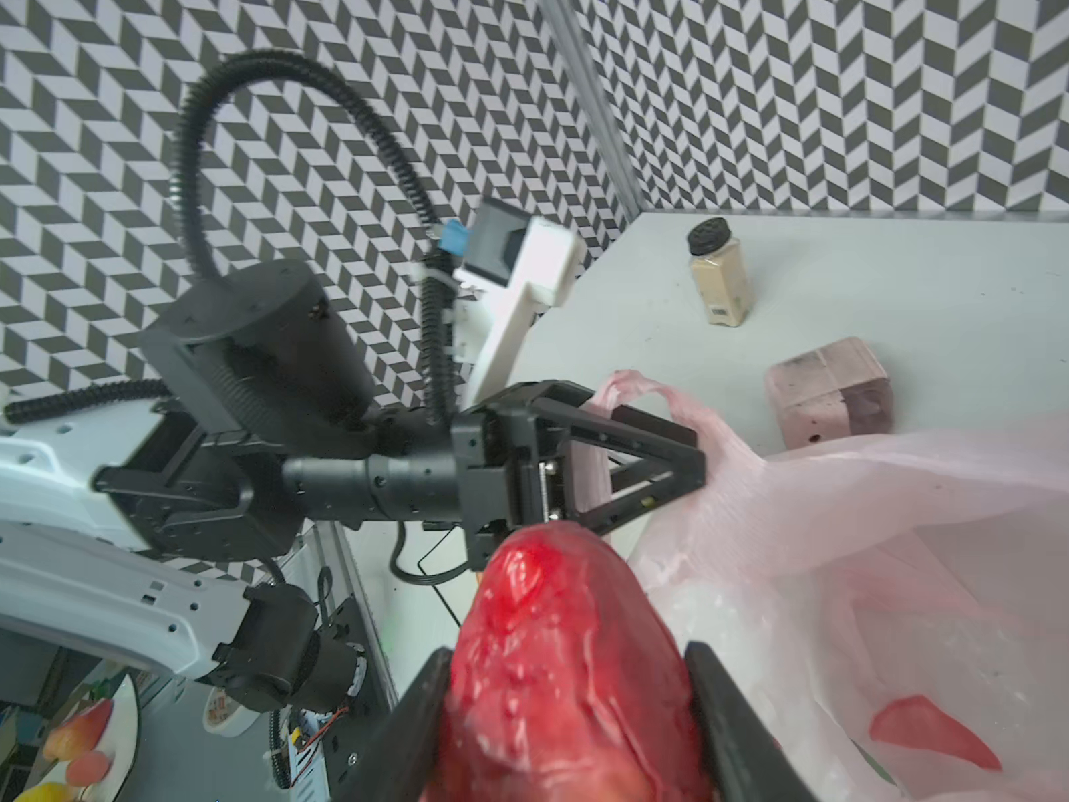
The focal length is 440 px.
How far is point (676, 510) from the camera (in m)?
0.209
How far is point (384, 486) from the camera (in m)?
0.209
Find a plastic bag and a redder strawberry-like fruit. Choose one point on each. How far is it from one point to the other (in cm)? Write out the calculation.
Plastic bag: at (994, 672), depth ≈ 24.3 cm
Redder strawberry-like fruit: at (566, 720), depth ≈ 6.6 cm
Difference across the image ≈ 25.6 cm
Depth difference = 24.3 - 6.6 = 17.7 cm
Total distance = √(difference across the image² + depth difference²) = √(25.6² + 17.7²) = 31.1 cm
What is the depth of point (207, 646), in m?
0.348
